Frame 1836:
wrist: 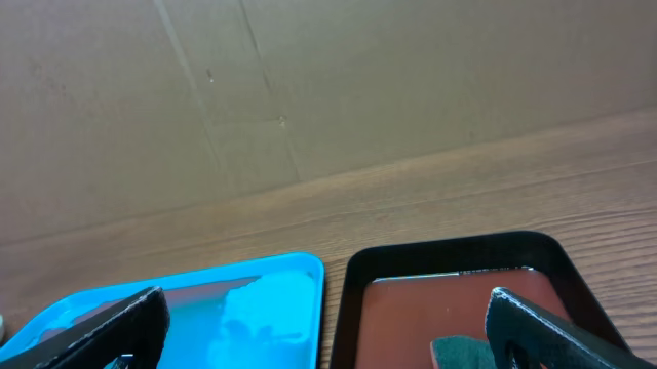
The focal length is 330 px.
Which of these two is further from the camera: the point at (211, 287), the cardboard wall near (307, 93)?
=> The cardboard wall near (307, 93)
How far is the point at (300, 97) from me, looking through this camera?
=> Approximately 23.2 in
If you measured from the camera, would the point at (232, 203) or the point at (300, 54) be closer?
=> The point at (300, 54)
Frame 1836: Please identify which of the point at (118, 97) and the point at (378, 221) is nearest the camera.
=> The point at (378, 221)
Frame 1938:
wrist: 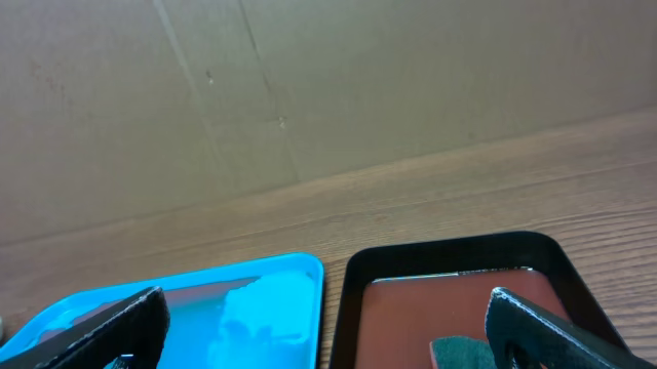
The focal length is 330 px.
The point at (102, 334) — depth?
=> Approximately 2.7 in
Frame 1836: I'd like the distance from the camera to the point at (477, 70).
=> Approximately 21.3 in
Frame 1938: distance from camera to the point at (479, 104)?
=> Approximately 22.1 in
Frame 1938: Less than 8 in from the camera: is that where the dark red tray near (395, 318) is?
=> No
